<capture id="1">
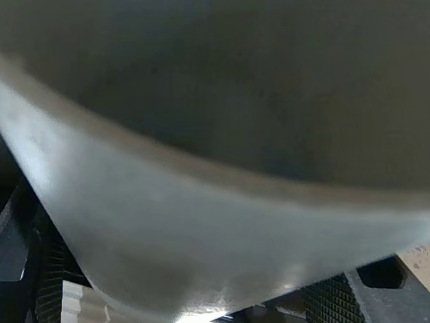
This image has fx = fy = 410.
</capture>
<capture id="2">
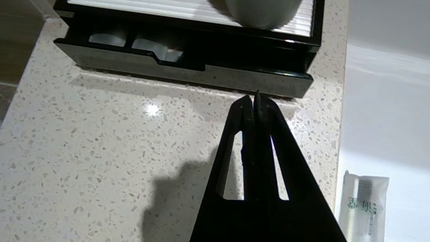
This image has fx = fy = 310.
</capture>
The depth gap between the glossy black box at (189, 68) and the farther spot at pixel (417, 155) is 0.150 m.
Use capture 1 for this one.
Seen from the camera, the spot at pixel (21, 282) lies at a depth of 0.078 m.
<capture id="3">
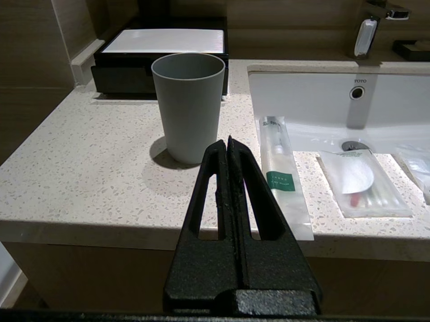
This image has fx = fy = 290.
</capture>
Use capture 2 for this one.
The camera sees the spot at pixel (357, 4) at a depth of 0.366 m.
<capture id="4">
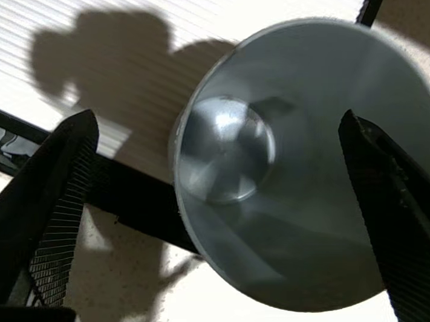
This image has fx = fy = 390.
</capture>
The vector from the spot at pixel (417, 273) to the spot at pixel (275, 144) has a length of 0.127 m.
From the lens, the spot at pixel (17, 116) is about 0.191 m away.
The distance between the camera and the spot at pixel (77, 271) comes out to 0.264 m.
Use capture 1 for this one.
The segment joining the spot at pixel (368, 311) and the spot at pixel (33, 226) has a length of 0.074 m.
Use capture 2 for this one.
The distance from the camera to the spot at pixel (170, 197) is 0.265 m.
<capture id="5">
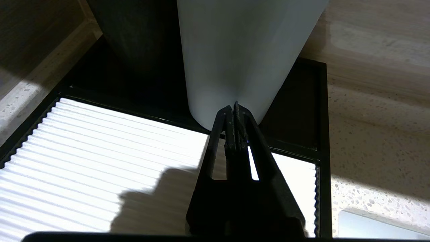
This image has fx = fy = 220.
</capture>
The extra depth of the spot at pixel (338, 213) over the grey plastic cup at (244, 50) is 0.101 m.
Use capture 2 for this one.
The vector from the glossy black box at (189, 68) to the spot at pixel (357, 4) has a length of 0.248 m.
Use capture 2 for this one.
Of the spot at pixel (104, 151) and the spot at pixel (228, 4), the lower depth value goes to the spot at pixel (228, 4).
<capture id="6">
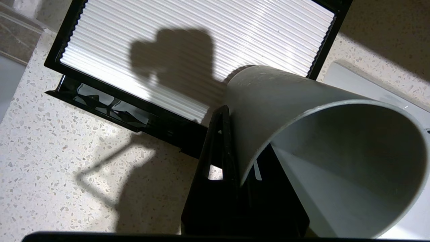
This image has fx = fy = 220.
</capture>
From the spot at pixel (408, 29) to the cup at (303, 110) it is 0.311 m.
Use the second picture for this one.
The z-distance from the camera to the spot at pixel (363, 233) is 0.240 m.
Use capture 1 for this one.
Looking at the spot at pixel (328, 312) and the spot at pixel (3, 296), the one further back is the spot at pixel (328, 312).
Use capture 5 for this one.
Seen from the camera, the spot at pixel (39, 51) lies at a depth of 0.211 m.
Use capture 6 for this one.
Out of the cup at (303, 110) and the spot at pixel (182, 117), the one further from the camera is the spot at pixel (182, 117).
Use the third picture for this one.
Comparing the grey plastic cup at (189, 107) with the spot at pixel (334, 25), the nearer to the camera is the grey plastic cup at (189, 107).
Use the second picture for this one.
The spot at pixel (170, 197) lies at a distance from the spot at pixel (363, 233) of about 0.163 m.
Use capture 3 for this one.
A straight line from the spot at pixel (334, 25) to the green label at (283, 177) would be 0.501 m long.
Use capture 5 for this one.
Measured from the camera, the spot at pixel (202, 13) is 0.093 m away.
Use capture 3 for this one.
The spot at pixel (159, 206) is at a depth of 0.296 m.
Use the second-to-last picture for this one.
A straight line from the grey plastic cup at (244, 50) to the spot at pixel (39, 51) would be 0.219 m long.
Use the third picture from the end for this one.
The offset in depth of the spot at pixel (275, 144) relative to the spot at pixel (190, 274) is -0.090 m.
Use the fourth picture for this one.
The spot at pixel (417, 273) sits 0.071 m from the camera.
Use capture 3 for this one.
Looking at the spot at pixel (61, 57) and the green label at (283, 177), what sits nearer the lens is the green label at (283, 177).
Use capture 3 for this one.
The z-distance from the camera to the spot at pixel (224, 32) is 0.547 m.
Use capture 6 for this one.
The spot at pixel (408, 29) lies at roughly 0.273 m from the camera.
